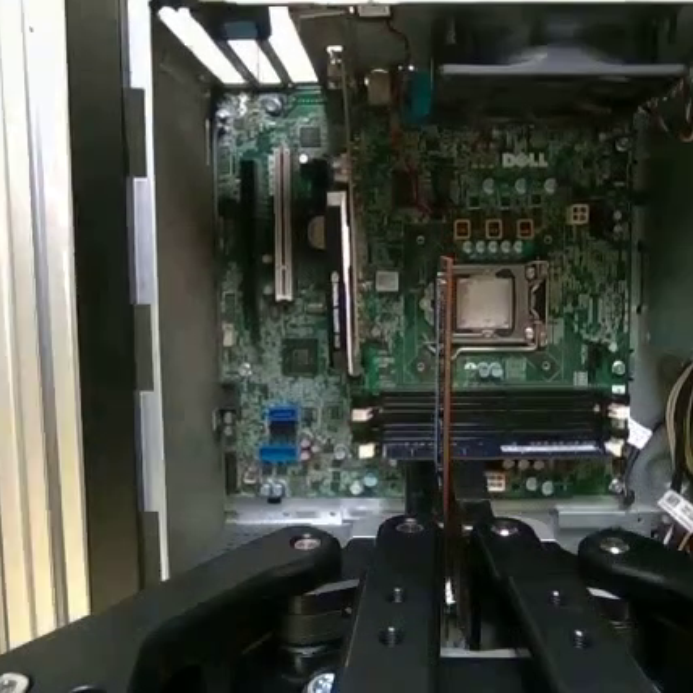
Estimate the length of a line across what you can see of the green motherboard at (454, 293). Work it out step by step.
Real size ≈ 24.4 cm
Opposite edges: (219, 293), (629, 293)
Size in the image = 629 − 219 = 410 px
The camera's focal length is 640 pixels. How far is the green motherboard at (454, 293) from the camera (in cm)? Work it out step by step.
Depth = focal length × real size / size in the image = 640 × 24.4 / 410 = 38.1 cm
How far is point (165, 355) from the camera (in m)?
0.292
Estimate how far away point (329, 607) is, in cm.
10.7
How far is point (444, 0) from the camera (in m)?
0.216
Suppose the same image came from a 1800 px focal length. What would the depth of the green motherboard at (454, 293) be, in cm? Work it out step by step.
Depth = focal length × real size / size in the image = 1800 × 24.4 / 410 = 107.1 cm
